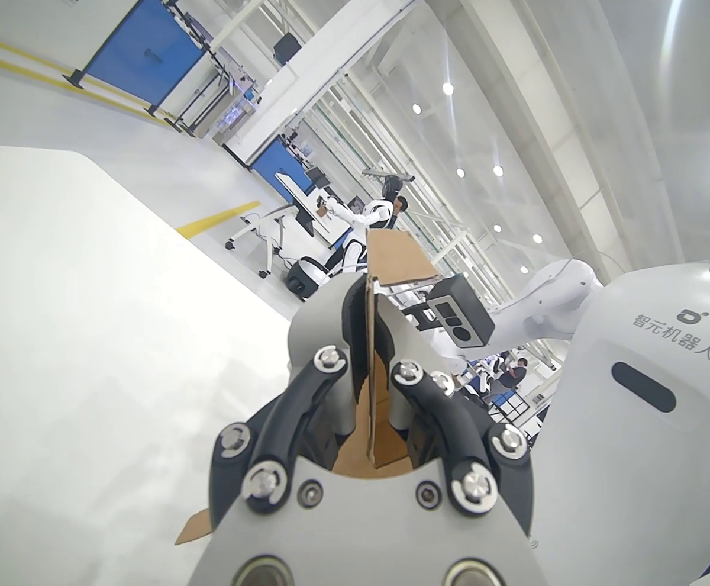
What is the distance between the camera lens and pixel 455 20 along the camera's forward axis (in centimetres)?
369.0

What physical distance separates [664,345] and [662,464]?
0.367 feet

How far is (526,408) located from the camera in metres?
4.669

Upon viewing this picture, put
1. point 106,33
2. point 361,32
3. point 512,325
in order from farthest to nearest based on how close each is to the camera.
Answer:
1. point 361,32
2. point 106,33
3. point 512,325

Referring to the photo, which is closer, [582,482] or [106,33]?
[582,482]

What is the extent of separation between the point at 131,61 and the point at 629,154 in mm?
5685

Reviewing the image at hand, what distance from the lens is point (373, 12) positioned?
3830mm

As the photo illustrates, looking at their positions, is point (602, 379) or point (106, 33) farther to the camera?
point (106, 33)

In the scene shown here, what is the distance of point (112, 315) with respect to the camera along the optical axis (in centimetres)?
34.8

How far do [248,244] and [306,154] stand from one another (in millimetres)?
4028

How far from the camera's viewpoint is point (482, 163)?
16.914 feet

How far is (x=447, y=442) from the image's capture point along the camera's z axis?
68 millimetres

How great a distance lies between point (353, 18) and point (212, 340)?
5.277 m

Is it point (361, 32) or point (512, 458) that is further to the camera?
point (361, 32)

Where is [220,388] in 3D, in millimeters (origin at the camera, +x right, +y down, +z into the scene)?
(-189, 135, 401)

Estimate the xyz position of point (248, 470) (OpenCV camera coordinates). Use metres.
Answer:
(-0.025, 0.041, 0.064)

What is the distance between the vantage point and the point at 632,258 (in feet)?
14.148

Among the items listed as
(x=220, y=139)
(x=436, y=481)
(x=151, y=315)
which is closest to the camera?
(x=436, y=481)

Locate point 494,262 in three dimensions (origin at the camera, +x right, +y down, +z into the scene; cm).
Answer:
(307.9, -67.7, 610.8)

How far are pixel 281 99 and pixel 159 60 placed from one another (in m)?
1.897

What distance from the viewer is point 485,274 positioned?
20.134ft

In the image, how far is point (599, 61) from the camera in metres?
2.732

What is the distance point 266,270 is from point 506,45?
13.218ft
